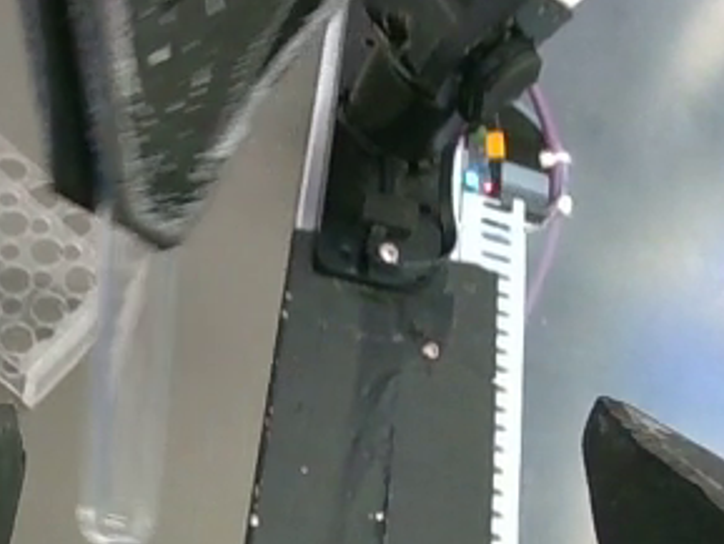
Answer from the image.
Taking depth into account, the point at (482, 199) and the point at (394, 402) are 5.5 inches apart.
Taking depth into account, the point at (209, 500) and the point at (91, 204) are 11.6 inches apart.
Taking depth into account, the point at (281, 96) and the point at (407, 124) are 3.1 inches apart.
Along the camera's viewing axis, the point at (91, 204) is 5.9 inches out.
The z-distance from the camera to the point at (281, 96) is 21.1 inches.
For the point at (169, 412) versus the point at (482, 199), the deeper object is the point at (482, 199).
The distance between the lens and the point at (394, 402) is 18.7 inches.
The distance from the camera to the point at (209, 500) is 16.6 inches.
